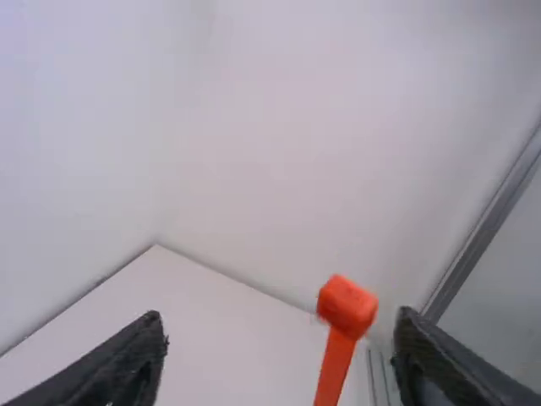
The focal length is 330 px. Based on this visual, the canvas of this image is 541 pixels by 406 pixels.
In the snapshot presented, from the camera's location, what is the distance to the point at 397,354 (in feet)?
0.301

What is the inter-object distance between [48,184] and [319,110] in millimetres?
591

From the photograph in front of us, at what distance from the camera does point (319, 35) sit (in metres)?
0.771

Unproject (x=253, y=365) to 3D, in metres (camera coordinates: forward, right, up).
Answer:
(0.708, -0.053, -0.344)

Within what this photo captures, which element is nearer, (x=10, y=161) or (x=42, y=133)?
(x=10, y=161)

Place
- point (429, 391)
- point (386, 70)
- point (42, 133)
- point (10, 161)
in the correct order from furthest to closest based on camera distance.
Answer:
point (386, 70), point (42, 133), point (10, 161), point (429, 391)

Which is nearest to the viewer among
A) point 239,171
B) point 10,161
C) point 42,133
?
point 10,161

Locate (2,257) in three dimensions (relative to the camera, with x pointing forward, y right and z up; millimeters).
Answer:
(490, -412, -77)

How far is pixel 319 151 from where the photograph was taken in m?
0.846

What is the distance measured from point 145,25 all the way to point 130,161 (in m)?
0.276

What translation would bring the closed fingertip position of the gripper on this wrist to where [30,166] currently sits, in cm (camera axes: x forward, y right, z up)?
(38.3, -36.1, 9.3)

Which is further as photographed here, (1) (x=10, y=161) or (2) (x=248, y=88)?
(2) (x=248, y=88)

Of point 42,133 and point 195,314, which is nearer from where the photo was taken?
point 42,133

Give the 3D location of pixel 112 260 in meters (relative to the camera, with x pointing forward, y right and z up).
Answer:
(0.804, -0.404, -0.132)

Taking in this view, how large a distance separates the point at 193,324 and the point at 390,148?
24.78 inches

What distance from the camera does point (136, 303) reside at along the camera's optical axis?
0.749 metres

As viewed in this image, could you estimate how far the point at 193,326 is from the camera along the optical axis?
2.449ft

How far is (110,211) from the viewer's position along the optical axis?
2.349 feet

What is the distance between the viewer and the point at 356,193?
0.858 meters

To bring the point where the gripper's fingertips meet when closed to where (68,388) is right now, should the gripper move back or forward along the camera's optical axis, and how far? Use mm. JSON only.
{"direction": "back", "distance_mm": 39}

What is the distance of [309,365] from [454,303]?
41.0 centimetres

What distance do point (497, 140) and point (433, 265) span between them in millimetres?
343

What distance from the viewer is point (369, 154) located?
825 mm

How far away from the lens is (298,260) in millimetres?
938

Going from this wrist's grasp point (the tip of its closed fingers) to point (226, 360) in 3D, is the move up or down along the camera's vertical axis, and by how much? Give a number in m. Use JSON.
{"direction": "down", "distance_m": 0.292}

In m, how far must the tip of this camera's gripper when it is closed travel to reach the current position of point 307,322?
0.881

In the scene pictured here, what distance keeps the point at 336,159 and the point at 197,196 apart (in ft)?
1.320
